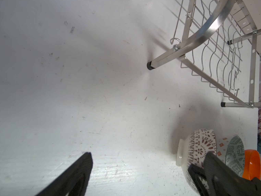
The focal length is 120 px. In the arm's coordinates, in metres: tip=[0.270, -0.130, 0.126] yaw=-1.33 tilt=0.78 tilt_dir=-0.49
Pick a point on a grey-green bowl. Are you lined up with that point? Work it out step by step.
Grey-green bowl: pixel (235, 154)
Going straight down, the gripper lands at: (107, 129)
Gap right in the picture ≈ 0.375 m
Gap up in the picture ≈ -0.110 m
Picture right, in the arm's axes = (cos(yaw), sin(yaw)) = (cos(-1.33), sin(-1.33)) = (0.238, -0.971)
Picture up, in the arm's axes = (-sin(yaw), cos(yaw)) = (0.971, 0.238)
Move = gap right * picture right + gap up * picture up = 0.375 * (0.238, -0.971) + (-0.110) * (0.971, 0.238) = (-0.018, -0.390) m
Goal = tip + move = (0.270, -0.130) + (-0.018, -0.390) = (0.252, -0.520) m
Length of the move = sqrt((-0.018)^2 + (-0.390)^2) = 0.390 m
Lined up (within 0.02 m)? 0.390 >= 0.02, so no
